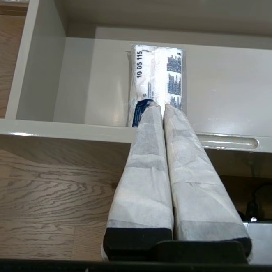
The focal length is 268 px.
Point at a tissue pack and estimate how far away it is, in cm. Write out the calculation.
Position in the image: (156, 78)
Opposite edges: (131, 85), (181, 88)
Size in pixels = √((181 − 131)² + (88 − 85)²) = 50 px
Real size ≈ 9.7 cm
Distance from the camera = focal length × real size / size in pixels = 268 × 9.7 / 50 = 52.0 cm
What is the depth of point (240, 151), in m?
0.302
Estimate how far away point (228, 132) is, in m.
0.525
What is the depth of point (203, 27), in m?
0.575
